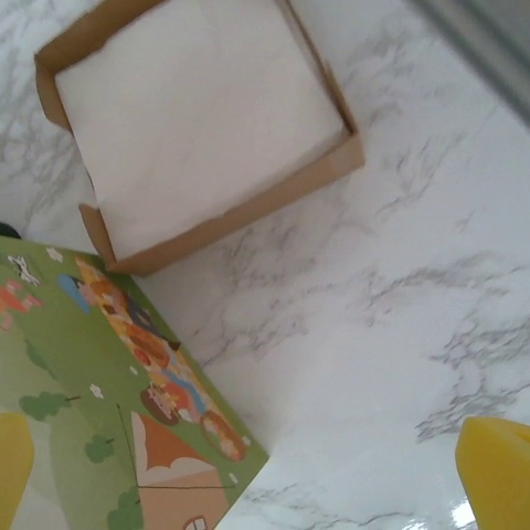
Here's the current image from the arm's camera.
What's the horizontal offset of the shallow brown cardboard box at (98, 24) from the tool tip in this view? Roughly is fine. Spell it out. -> one hundred twenty-six millimetres left
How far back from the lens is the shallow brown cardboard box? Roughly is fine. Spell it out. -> three hundred sixty-six millimetres
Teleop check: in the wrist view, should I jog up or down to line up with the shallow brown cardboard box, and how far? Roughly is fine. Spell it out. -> one hundred eight millimetres up
